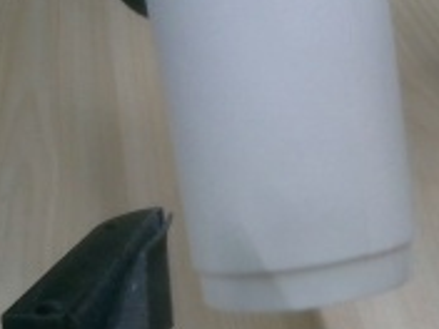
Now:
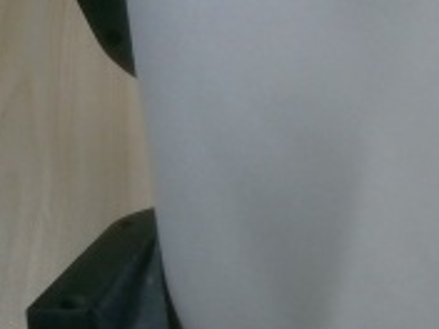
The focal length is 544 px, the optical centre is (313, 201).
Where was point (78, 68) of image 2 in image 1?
[75, 82]
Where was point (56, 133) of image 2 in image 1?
[60, 130]
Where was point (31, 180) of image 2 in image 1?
[42, 166]
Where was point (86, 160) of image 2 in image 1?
[87, 149]
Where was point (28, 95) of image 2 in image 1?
[35, 104]
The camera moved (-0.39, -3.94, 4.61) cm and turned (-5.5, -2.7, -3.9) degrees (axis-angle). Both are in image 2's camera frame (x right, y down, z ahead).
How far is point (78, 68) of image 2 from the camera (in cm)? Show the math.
Same point in image 1: (75, 82)
Lens distortion: small
Corrected for the turn = (75, 82) rotated by (5.5, 2.7, 3.9) degrees = (109, 13)
Parallax in y = 13 - 68 = -55 px
Pixels from centre = 13 - 201 = -188 px
Depth = (focal length × move down - pixels from centre × move ahead) / parallax = (544 × (-3.94) - (-188) × 4.61) / (-55) = (-2143.36 - (-866.68)) / (-55) = -1276.68 / (-55) = 23.2 cm
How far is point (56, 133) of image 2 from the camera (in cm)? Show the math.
Same point in image 1: (60, 130)
Lens distortion: small
Corrected for the turn = (60, 130) rotated by (5.5, 2.7, 3.9) degrees = (93, 62)
Parallax in y = 62 - 133 = -71 px
Pixels from centre = 62 - 201 = -139 px
Depth = (focal length × move down - pixels from centre × move ahead) / parallax = (544 × (-3.94) - (-139) × 4.61) / (-71) = (-2143.36 - (-640.79)) / (-71) = -1502.57 / (-71) = 21.2 cm
